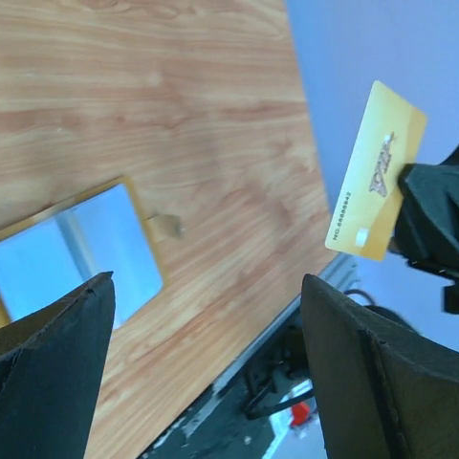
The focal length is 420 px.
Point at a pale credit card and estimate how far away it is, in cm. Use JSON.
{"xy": [392, 124], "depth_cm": 21.1}
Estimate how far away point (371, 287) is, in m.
0.760
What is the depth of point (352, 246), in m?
0.218
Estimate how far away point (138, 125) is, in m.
0.362
